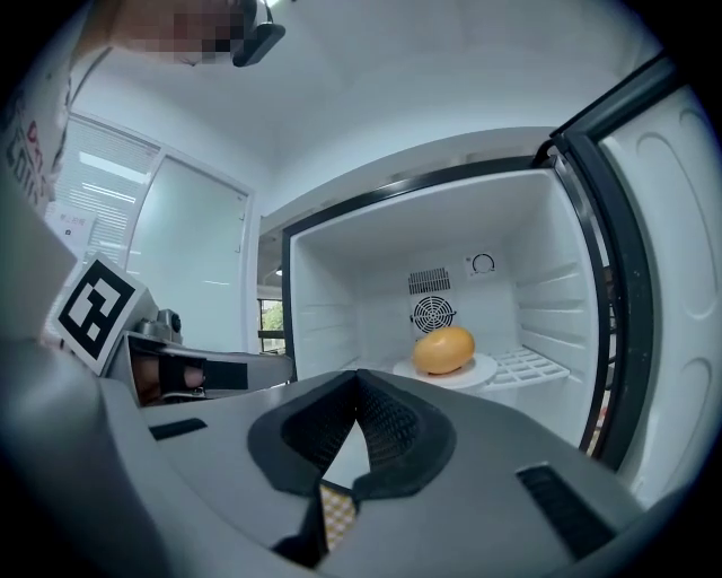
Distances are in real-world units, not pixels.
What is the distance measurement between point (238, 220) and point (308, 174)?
0.829m

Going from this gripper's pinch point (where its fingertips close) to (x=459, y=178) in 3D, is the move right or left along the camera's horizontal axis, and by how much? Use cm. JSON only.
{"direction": "right", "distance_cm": 12.1}

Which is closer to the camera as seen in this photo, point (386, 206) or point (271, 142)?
point (386, 206)

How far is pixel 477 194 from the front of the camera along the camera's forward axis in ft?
0.558

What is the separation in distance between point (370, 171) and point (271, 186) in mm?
1287

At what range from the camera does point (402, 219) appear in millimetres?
226

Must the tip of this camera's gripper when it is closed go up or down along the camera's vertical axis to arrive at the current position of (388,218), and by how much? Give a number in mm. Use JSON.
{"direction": "up", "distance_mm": 146}

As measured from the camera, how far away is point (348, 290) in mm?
383

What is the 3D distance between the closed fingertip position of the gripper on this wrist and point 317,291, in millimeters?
202

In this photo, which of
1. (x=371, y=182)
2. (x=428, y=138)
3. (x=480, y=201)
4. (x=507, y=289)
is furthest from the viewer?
(x=371, y=182)

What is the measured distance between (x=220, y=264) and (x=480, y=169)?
1.727 m

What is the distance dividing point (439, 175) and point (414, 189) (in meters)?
0.034

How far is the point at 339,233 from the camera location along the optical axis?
0.819 ft

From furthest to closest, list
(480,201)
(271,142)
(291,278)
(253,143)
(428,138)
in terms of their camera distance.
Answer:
(271,142) → (253,143) → (428,138) → (291,278) → (480,201)

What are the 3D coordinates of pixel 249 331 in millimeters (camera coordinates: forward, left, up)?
(1337, 975, -400)

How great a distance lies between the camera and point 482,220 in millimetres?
223

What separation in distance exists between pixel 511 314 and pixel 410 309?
22.0cm

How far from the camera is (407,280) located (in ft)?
1.265

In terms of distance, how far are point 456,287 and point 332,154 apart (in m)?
1.694

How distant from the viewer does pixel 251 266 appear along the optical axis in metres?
1.453

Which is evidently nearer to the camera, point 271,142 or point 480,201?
point 480,201

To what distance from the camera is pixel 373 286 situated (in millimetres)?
417

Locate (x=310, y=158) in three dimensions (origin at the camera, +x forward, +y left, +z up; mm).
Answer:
(1513, 515, 1341)

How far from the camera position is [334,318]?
324 millimetres

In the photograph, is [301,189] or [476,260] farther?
[301,189]

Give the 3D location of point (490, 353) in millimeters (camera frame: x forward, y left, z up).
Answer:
(291, -271, -141)

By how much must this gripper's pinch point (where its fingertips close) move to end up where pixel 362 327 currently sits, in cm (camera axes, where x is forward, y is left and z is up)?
(30.5, -1.4, -5.0)
